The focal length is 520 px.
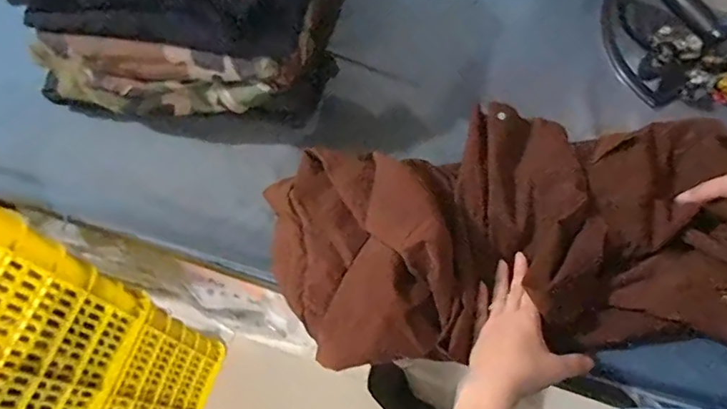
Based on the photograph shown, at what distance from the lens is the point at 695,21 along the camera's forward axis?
64.2cm

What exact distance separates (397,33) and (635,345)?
1.721 feet

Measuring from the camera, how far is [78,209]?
0.709m

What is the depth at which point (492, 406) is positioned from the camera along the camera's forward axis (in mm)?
448

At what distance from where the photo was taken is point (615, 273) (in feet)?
1.770

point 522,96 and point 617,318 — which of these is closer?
point 617,318

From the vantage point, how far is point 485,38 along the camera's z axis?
0.781 metres

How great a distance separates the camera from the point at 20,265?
2.234 feet

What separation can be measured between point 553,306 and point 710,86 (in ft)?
1.300

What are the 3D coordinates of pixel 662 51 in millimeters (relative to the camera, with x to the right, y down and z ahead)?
(398, -204, 675)

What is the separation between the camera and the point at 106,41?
23.99 inches

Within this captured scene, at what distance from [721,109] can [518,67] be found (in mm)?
276

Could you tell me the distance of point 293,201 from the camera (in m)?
0.575

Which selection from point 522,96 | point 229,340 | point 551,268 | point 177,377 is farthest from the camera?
point 229,340

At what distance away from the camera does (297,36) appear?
0.627m

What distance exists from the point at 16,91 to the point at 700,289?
89.5cm

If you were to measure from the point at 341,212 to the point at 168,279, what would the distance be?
0.876 metres

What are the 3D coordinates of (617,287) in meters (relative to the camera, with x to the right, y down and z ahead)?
(0.269, 0.087, 0.533)

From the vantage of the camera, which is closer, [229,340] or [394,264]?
[394,264]

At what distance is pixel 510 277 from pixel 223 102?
39.8cm

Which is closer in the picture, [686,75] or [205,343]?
[686,75]

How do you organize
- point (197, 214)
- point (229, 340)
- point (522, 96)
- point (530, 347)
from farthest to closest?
1. point (229, 340)
2. point (522, 96)
3. point (197, 214)
4. point (530, 347)

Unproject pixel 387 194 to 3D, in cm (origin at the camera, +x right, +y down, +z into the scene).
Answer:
(2.6, -1.0, 56.0)
